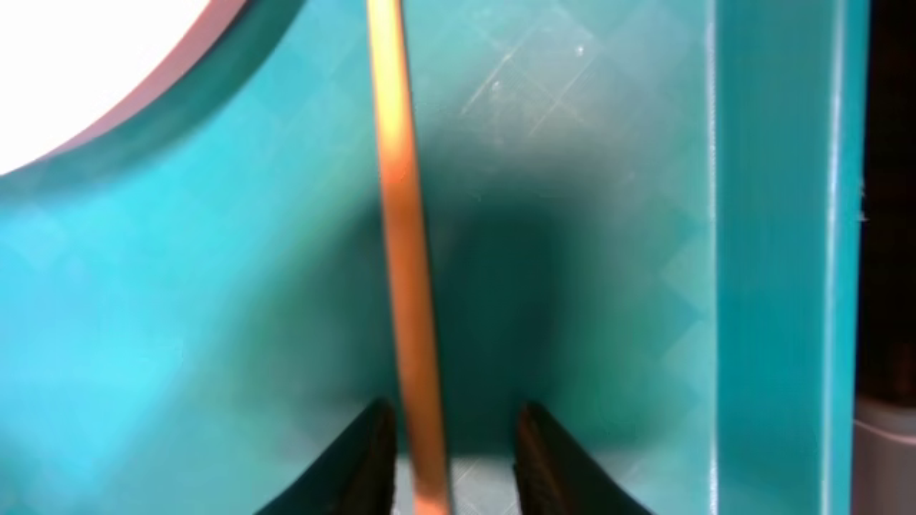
In this image, how far are the gripper's fingertips from the teal tray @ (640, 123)? I need it in meters. Tell me briefly.
Answer: Distance from the fingertips to the teal tray: 0.070 meters.
The thin wooden chopstick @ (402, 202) — how far ahead of the fingertips along the approach axis? I need it in meters. Use a full sentence.
Answer: Measured along the approach axis, the fingertips are short of the thin wooden chopstick by 0.016 meters.
Which way to the thin wooden chopstick from the tool tip, left or right? Use a full sentence.
Answer: To bring the tool in line with the thin wooden chopstick, nudge it left.
